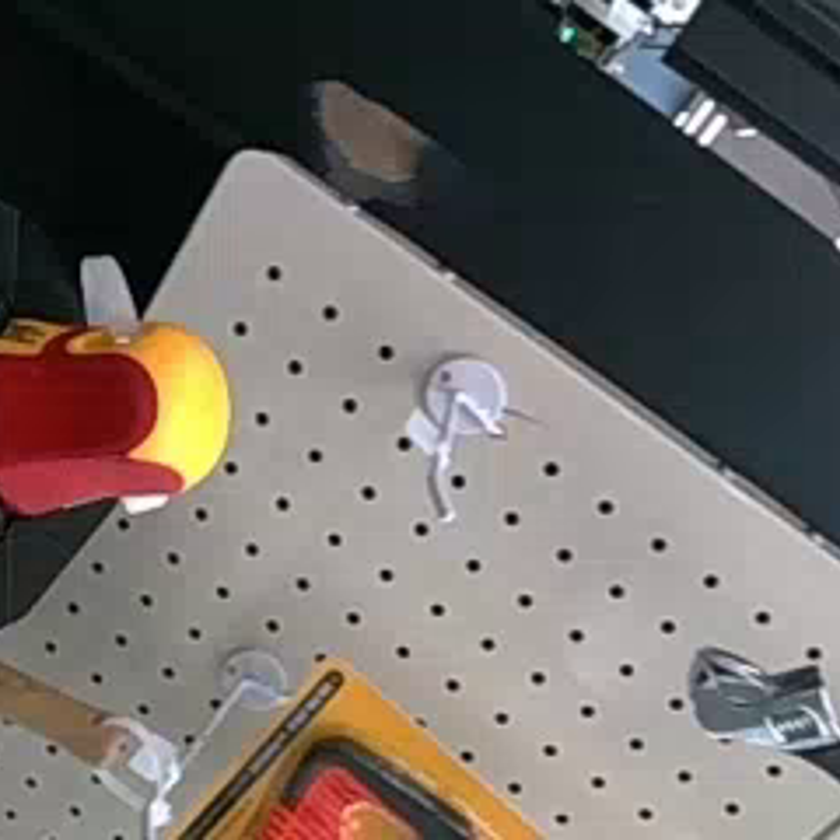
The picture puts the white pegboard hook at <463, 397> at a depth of 32 cm.
